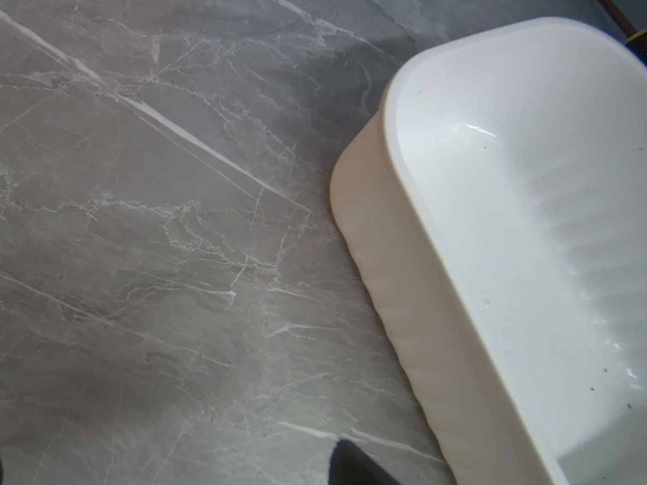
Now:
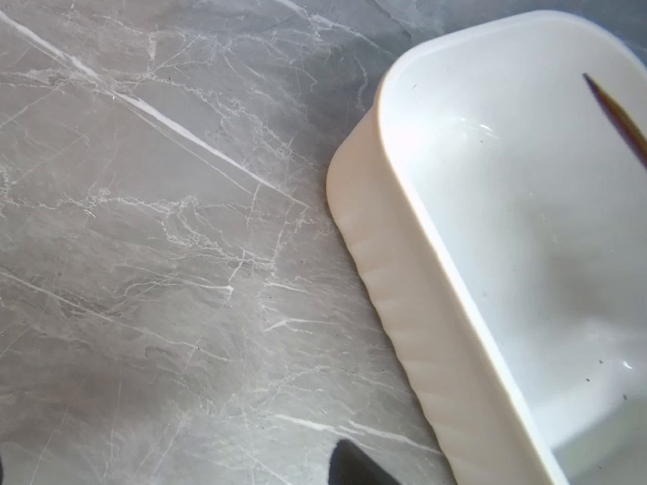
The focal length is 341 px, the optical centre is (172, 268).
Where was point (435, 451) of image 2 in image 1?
[438, 459]
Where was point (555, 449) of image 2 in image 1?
[559, 458]
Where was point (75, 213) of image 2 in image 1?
[77, 216]
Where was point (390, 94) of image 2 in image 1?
[395, 100]
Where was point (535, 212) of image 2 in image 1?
[540, 219]
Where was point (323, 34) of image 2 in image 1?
[327, 38]
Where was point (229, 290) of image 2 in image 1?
[231, 295]
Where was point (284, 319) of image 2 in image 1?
[286, 325]
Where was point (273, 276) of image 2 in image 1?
[276, 282]
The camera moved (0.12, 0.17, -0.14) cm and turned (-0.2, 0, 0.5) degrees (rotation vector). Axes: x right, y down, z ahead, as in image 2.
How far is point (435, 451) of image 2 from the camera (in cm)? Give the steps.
Same point in image 1: (438, 459)
Lens distortion: small, but non-square pixels can throw off triangulation
Depth by eye ≈ 18.5 cm
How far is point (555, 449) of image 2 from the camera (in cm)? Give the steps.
Same point in image 1: (559, 458)
Lens distortion: small, but non-square pixels can throw off triangulation
Depth by eye ≈ 19.3 cm
